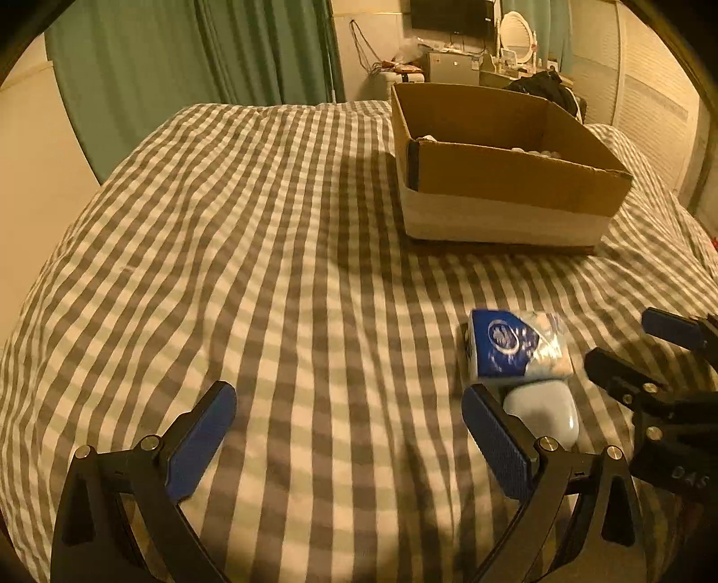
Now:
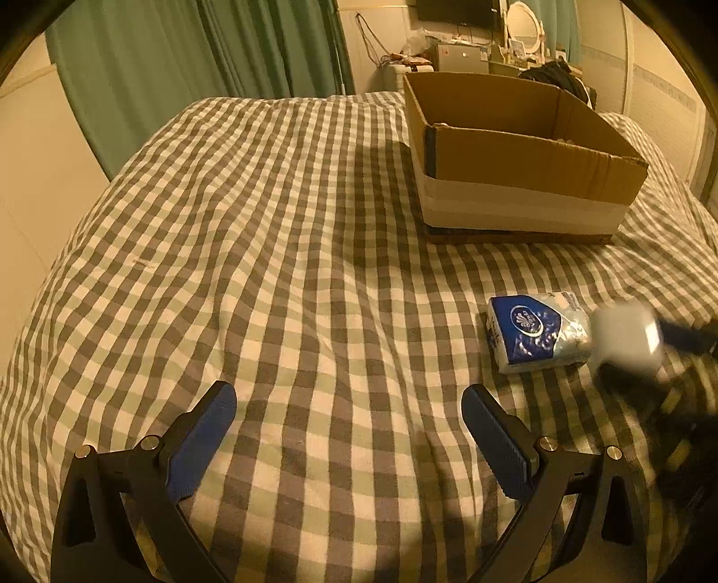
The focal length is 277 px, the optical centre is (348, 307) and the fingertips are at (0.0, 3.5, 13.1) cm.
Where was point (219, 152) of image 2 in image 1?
[207, 159]
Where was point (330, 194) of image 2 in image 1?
[314, 204]
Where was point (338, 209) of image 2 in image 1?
[322, 219]
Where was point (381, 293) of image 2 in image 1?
[364, 300]
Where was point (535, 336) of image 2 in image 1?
[509, 353]
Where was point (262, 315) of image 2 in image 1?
[244, 324]
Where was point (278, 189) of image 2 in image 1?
[264, 198]
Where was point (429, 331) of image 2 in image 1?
[408, 341]
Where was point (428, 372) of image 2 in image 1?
[409, 381]
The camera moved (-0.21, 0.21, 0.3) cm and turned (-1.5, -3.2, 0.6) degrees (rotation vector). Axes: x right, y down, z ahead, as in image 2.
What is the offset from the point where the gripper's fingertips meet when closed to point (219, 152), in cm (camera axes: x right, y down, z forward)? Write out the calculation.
In image 1: (207, 159)
Lens distortion: too large to triangulate
Depth ≈ 22.8 cm
Right of the camera ≈ -13.1 cm
Down from the camera ≈ -15.8 cm
From the fingertips = (right, down, depth) - fingertips = (-13.1, -15.8, 22.8) - (0.0, 3.5, 13.1) = (-13.1, -19.3, 9.7) cm
Between the fingers? no
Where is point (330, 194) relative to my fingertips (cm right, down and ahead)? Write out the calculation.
In image 1: (314, 204)
Lens distortion: small
Without the rotation = (314, 204) rotated by (1.5, 3.2, -0.6) degrees = (328, 197)
Parallax in y = 197 - 194 = 3 px, too small to triangulate
Depth ≈ 25.9 cm
Right of the camera ≈ -1.8 cm
Down from the camera ≈ -11.2 cm
From the fingertips = (right, down, depth) - fingertips = (-1.8, -11.2, 25.9) - (0.0, 3.5, 13.1) = (-1.8, -14.7, 12.8) cm
Between the fingers? no
